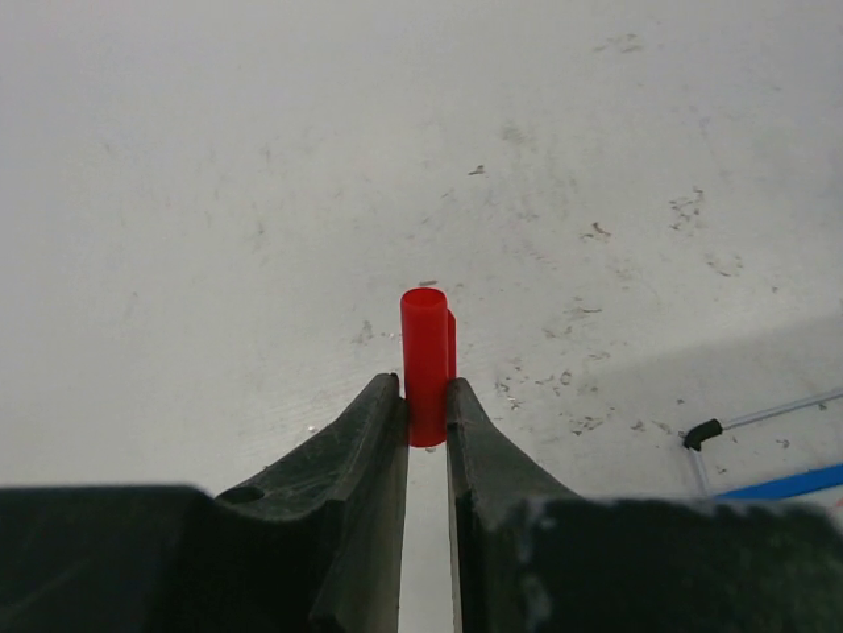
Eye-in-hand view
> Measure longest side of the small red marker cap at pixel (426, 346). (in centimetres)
4.1 cm
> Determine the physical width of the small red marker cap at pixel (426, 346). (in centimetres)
1.3 cm
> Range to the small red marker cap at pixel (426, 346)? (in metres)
0.135 m
